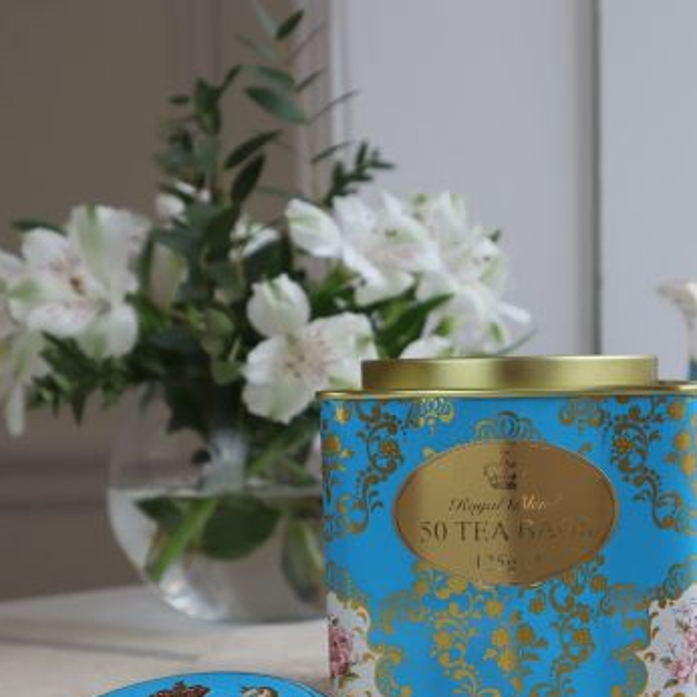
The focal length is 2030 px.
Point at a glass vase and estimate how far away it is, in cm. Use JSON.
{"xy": [218, 518], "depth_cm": 79.8}
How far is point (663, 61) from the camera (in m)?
1.055
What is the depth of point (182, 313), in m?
0.798
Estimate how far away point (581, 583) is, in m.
0.570
